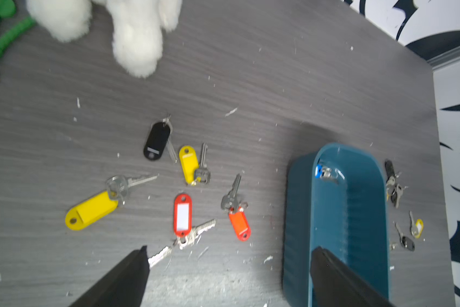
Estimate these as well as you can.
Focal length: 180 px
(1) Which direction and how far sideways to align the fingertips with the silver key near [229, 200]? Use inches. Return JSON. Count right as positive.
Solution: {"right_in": 0.3}
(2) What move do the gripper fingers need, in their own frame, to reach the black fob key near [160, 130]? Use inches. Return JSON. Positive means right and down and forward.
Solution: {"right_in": -3.2, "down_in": -0.5, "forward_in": 6.2}
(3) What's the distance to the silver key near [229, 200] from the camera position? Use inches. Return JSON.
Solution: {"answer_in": 10.2}
